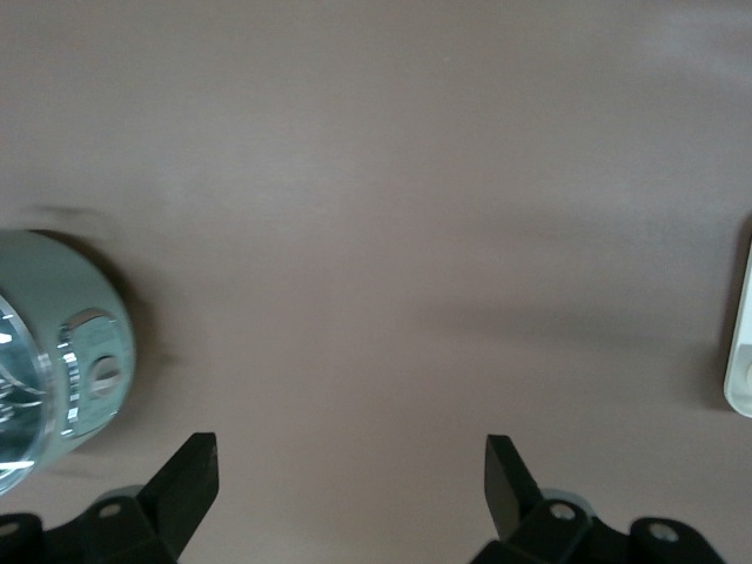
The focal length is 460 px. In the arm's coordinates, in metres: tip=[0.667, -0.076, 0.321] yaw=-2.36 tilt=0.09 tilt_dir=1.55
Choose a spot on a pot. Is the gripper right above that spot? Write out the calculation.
Pot: at (60, 353)
Spot straight below the gripper: (389, 299)
Offset right in the picture ≈ -0.282 m
Offset up in the picture ≈ -0.024 m
Picture right, in the arm's axes = (cos(yaw), sin(yaw)) = (cos(-2.36), sin(-2.36)) = (-0.710, -0.704)
Picture up, in the arm's axes = (-sin(yaw), cos(yaw)) = (0.704, -0.710)
Move = offset right × picture right + offset up × picture up = -0.282 × (-0.710, -0.704) + (-0.024) × (0.704, -0.710) = (0.183, 0.216) m
Target = tip + move = (0.667, -0.076) + (0.183, 0.216) = (0.850, 0.140) m
Distance to move = √(0.183² + 0.216²) = 0.283 m
Lined up (within 0.02 m)? 0.283 ≥ 0.02, so no
